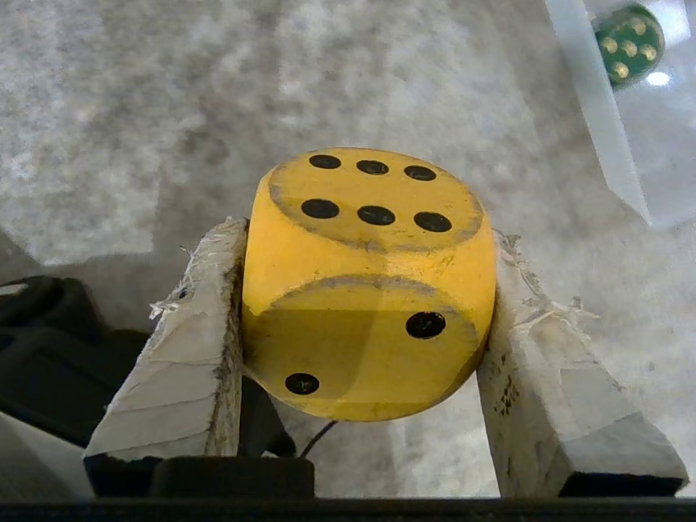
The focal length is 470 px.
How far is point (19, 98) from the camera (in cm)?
44.1
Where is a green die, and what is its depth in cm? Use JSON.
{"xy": [630, 37], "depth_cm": 35.4}
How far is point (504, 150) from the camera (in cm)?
43.8
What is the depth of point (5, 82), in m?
0.43
